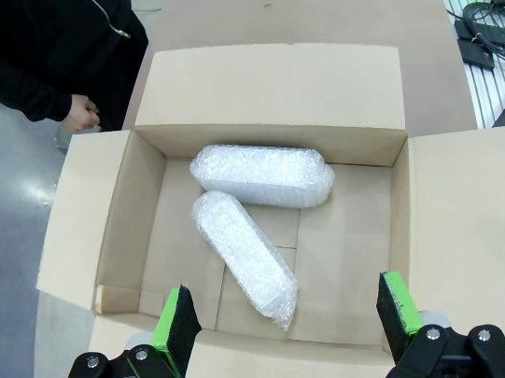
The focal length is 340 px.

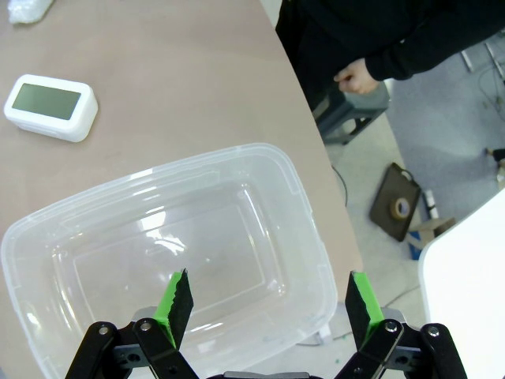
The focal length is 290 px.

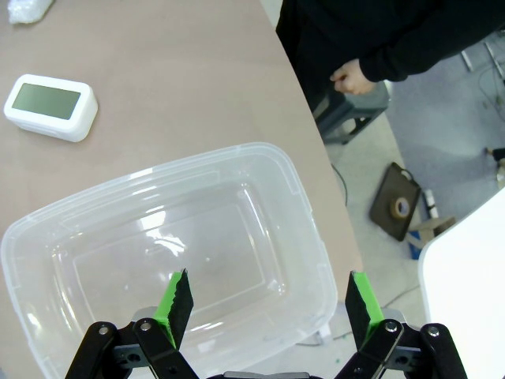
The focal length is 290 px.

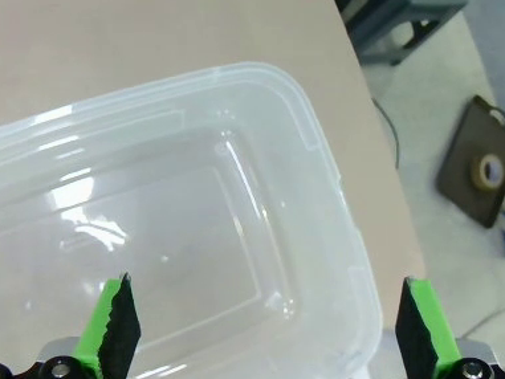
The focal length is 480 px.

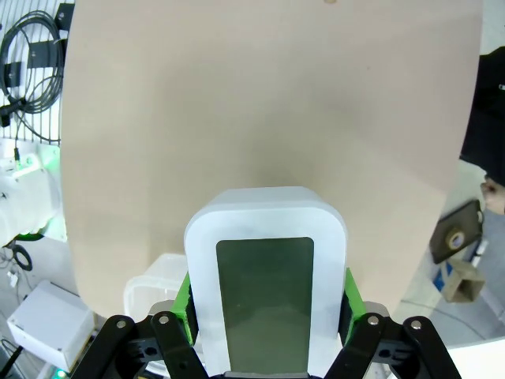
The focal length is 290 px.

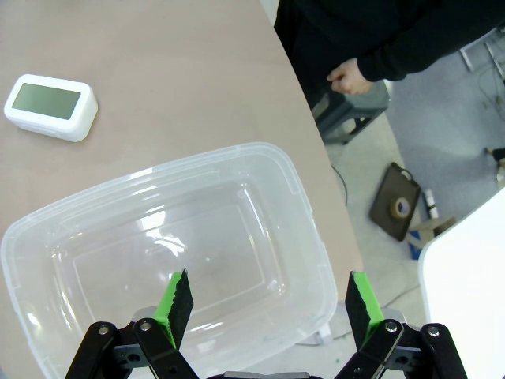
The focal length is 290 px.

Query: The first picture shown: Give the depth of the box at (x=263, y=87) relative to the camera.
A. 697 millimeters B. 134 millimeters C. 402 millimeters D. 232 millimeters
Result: C
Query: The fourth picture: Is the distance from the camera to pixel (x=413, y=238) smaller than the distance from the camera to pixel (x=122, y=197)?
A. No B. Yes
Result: A
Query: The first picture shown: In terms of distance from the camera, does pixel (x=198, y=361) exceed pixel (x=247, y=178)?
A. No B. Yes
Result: A
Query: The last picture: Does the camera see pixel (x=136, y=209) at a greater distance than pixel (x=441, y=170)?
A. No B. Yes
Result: A
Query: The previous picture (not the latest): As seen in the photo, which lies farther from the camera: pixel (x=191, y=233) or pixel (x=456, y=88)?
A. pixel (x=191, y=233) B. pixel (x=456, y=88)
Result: B
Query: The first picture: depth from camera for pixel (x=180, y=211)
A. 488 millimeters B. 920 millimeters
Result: A
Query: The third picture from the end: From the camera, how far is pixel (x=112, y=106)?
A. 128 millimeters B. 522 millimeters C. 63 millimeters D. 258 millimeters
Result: D
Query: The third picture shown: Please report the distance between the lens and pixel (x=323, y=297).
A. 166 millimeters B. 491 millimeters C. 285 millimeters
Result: C
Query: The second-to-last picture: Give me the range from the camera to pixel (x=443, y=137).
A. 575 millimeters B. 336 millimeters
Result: B
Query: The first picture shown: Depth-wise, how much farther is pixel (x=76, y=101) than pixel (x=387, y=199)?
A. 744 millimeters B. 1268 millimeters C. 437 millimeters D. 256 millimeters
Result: D
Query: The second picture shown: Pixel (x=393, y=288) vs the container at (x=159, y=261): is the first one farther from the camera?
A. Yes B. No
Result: A
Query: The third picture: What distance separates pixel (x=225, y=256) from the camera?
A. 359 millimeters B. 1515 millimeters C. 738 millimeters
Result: A
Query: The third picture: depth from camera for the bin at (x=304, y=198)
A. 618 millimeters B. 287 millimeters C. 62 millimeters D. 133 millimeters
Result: B
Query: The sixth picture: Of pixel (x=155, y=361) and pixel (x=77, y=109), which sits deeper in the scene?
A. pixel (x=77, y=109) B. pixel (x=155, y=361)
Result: A
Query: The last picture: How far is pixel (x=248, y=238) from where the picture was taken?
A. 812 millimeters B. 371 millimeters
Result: B
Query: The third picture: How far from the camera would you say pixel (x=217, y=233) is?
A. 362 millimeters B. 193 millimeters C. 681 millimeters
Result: A
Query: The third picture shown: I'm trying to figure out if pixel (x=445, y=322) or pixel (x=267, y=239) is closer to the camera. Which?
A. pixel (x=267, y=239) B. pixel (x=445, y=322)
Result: A
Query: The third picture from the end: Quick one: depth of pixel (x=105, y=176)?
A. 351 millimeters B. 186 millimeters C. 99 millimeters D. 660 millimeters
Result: A
